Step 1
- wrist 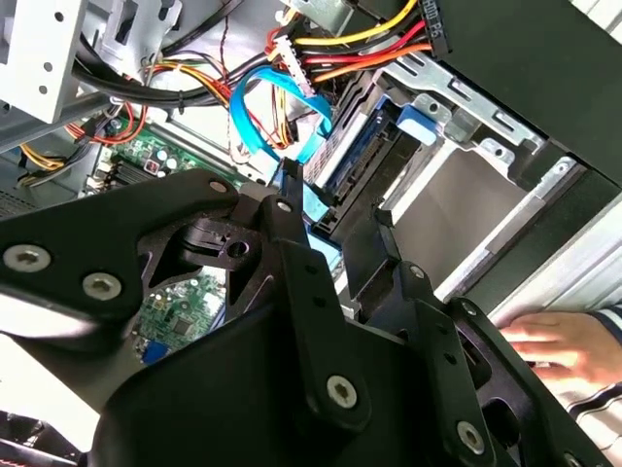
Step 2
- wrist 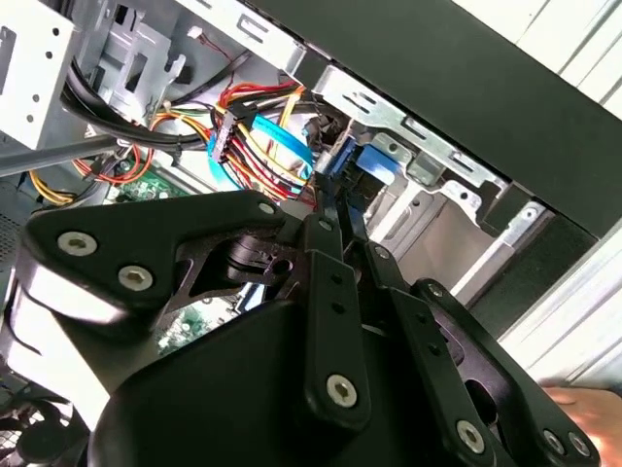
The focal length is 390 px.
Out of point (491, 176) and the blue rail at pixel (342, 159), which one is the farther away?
The blue rail at pixel (342, 159)
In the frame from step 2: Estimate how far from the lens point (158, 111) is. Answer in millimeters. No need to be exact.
269 mm
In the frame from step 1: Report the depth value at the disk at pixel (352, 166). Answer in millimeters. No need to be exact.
179 mm
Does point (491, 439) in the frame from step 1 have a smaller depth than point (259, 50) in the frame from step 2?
Yes
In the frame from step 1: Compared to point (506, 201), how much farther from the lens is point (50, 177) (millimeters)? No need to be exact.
143 mm
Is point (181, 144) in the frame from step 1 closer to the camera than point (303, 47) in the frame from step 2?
No
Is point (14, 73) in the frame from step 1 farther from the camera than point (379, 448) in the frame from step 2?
Yes
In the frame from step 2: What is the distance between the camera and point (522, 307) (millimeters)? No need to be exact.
156 mm
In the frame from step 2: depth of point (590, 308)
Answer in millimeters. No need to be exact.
332 mm
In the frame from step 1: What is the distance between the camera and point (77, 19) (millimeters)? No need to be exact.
145 mm
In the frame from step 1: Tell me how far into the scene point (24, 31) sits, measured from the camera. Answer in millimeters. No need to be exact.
146 mm
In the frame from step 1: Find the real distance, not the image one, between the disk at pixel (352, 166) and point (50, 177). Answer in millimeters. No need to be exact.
283 mm
